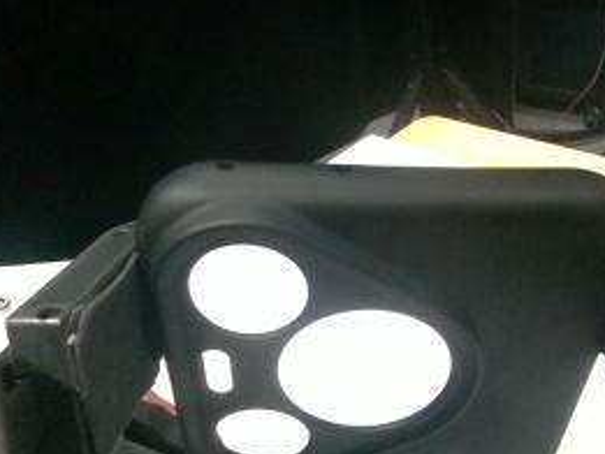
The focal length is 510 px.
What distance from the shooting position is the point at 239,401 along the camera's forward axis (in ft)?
0.29

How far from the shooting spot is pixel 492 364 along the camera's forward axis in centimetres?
8.4

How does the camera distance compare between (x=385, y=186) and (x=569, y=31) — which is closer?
(x=385, y=186)

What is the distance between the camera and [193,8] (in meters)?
1.07

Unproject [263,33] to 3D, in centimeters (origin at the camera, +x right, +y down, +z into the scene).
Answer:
(-9.4, -47.0, 121.6)

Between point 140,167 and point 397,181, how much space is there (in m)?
1.09

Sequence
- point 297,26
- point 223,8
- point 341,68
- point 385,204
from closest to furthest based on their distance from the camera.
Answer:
point 385,204 < point 223,8 < point 297,26 < point 341,68

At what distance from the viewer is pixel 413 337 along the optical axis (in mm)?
82

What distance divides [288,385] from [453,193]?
4.3 cm

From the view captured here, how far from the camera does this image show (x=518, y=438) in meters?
0.09

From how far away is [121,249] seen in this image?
0.278 ft

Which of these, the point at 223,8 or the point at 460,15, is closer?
the point at 223,8

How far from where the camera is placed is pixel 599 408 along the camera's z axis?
11.03 inches

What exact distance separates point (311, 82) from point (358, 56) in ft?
0.64

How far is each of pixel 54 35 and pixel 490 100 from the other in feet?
3.88

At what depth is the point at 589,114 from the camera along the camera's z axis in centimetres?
151.7

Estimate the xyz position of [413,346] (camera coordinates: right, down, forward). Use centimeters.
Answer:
(1.8, 2.0, 8.2)

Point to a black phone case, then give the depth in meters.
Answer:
(392,323), 0.080 meters
